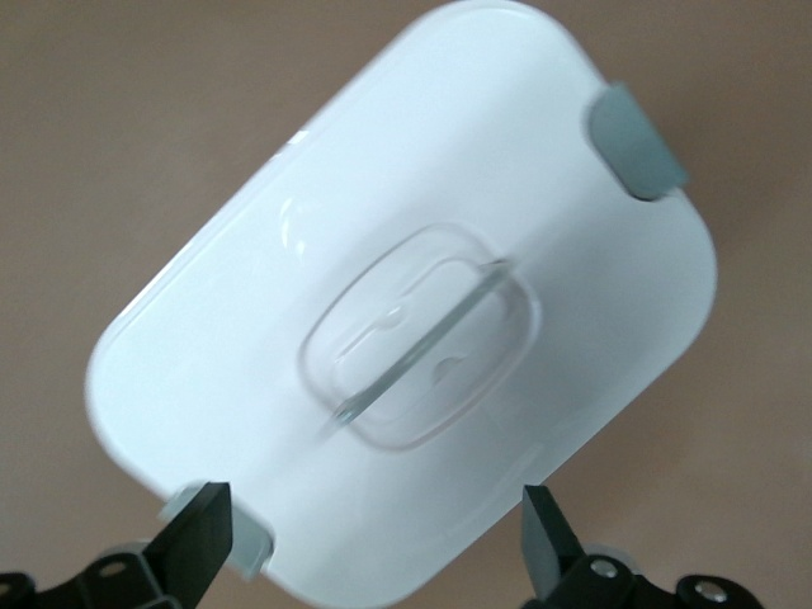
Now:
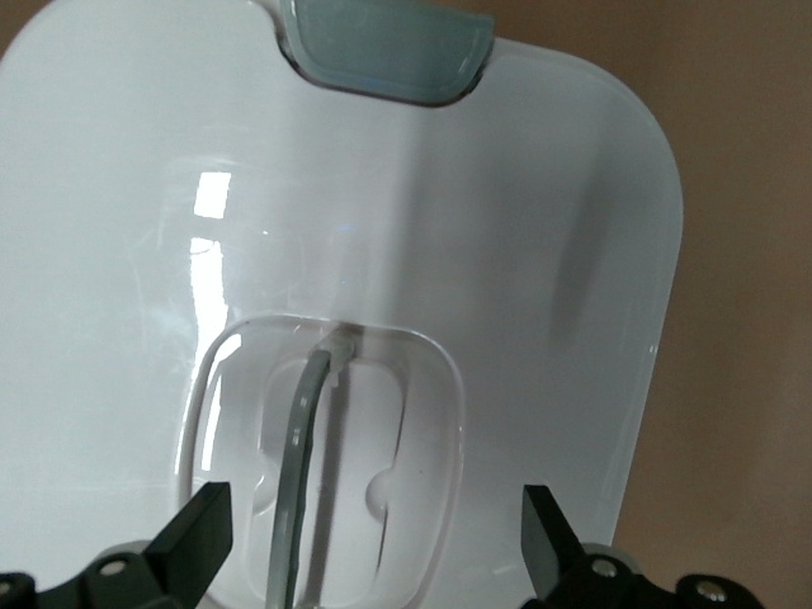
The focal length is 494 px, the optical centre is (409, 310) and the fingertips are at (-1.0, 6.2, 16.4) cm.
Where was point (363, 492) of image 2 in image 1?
[438, 361]
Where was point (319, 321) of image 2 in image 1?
[492, 252]
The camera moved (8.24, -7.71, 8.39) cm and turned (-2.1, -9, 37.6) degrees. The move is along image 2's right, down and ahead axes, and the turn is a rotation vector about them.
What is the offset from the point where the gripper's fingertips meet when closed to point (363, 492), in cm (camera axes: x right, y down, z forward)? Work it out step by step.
Match in image 1: (438, 361)
Lens distortion: small
With the camera's turn undone = (438, 361) rotated by (2.1, 9, -37.6) degrees = (532, 291)
Shift in y = 291 - 492 = -201 px
Pixels from centre = 291 - 310 = -19 px
Depth = (focal length * move down - pixels from centre * move ahead) / shift = (494 * (-7.71) - (-19) * 8.39) / (-201) = (-3808.74 - (-159.41)) / (-201) = -3649.33 / (-201) = 18.2 cm
Right of the camera = (x - centre x) * depth / focal length = (363 - 409) * 18.2 / 494 = -1.7 cm
Down from the camera = (y - centre y) * depth / focal length = (492 - 310) * 18.2 / 494 = 6.7 cm
From the fingertips = (right, down, depth) - fingertips = (-1.7, 6.7, 18.2) - (-1.0, 6.2, 16.4) = (-0.7, 0.5, 1.8) cm
Between the fingers? no
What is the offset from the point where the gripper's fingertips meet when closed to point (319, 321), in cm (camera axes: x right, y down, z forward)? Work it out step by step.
Match in image 1: (492, 252)
Lens distortion: small
With the camera's turn undone = (492, 252) rotated by (2.1, 9, -37.6) degrees = (508, 167)
Shift in x = 508 - 319 = 189 px
Pixels from centre = 508 - 409 = 99 px
Depth = (focal length * move right - pixels from centre * move ahead) / shift = (494 * 8.24 - 99 * 8.39) / 189 = (4070.56 - 830.61) / 189 = 3239.95 / 189 = 17.1 cm
Right of the camera = (x - centre x) * depth / focal length = (319 - 409) * 17.1 / 494 = -3.1 cm
Down from the camera = (y - centre y) * depth / focal length = (321 - 310) * 17.1 / 494 = 0.4 cm
From the fingertips = (right, down, depth) - fingertips = (-3.1, 0.4, 17.1) - (-1.0, 6.2, 16.4) = (-2.1, -5.8, 0.7) cm
Between the fingers? no
